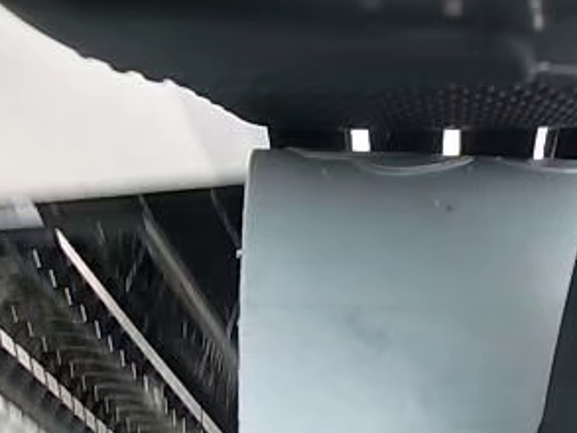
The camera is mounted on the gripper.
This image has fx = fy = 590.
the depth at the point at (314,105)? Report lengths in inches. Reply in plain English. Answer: Somewhere near 2.8 inches.
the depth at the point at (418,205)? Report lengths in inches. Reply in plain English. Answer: Somewhere near 3.2 inches.
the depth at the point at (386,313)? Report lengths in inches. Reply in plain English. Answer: Somewhere near 3.1 inches.
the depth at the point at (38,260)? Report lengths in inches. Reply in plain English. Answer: Somewhere near 18.0 inches.
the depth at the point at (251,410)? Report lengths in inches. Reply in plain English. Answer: Somewhere near 3.2 inches.
